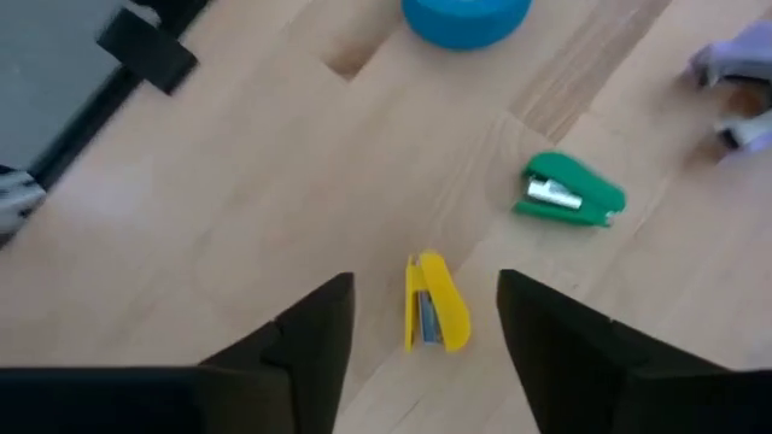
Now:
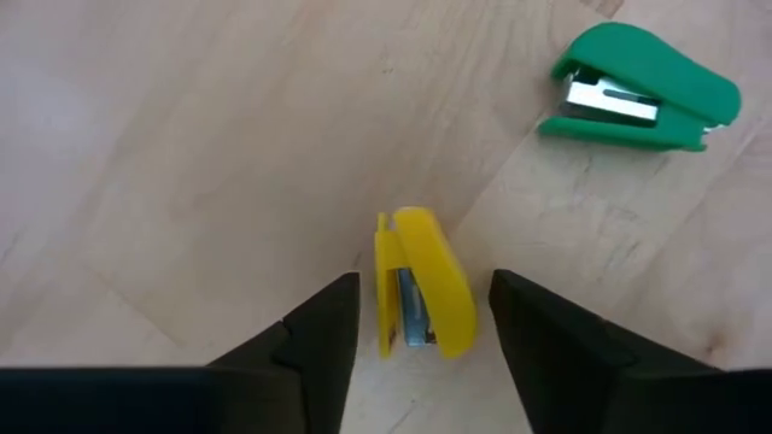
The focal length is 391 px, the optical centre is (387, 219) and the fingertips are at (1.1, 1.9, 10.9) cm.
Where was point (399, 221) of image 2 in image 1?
[422, 259]
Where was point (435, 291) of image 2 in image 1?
[444, 306]
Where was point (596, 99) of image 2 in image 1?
[546, 192]
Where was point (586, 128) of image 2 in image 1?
[540, 209]
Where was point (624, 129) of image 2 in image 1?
[562, 211]
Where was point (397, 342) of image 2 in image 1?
[416, 342]
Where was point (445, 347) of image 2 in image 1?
[450, 342]
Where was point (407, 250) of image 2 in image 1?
[426, 278]
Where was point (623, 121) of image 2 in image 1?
[561, 206]
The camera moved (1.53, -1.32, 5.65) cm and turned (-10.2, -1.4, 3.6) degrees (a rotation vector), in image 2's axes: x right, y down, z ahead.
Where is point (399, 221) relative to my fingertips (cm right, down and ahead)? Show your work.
Match in image 1: (422, 259)
Lens distortion: small
Without the rotation = (422, 259) rotated by (10.2, 1.4, -3.6) degrees = (432, 187)
Disparity in y = 187 - 221 = -34 px
Pixels from centre = 187 - 219 = -32 px
Depth = (focal length × move down - pixels from centre × move ahead) / disparity = (391 × (-1.32) - (-32) × 5.65) / (-34) = (-516.12 - (-180.8)) / (-34) = -335.32 / (-34) = 9.9 cm
Right of the camera = (x - centre x) × depth / focal length = (399 - 387) × 9.9 / 391 = 0.3 cm
Down from the camera = (y - centre y) × depth / focal length = (221 - 219) × 9.9 / 391 = 0.1 cm
Offset = (right, down, depth) - fingertips = (0.3, 0.1, 9.9) - (1.1, 1.9, 10.9) = (-0.8, -1.8, -1.0) cm
Would the fingertips close on that exact spot? no
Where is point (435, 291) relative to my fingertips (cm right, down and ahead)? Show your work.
Match in image 1: (444, 306)
Lens distortion: small
Without the rotation = (444, 306) rotated by (10.2, 1.4, -3.6) degrees = (456, 231)
Disparity in y = 231 - 291 = -60 px
Pixels from centre = 231 - 219 = 12 px
Depth = (focal length × move down - pixels from centre × move ahead) / disparity = (391 × (-1.32) - 12 × 5.65) / (-60) = (-516.12 - 67.8) / (-60) = -583.92 / (-60) = 9.7 cm
Right of the camera = (x - centre x) × depth / focal length = (435 - 387) × 9.7 / 391 = 1.2 cm
Down from the camera = (y - centre y) × depth / focal length = (291 - 219) × 9.7 / 391 = 1.8 cm
Offset = (right, down, depth) - fingertips = (1.2, 1.8, 9.7) - (1.1, 1.9, 10.9) = (0.1, -0.1, -1.2) cm
Would the fingertips close on that exact spot? yes
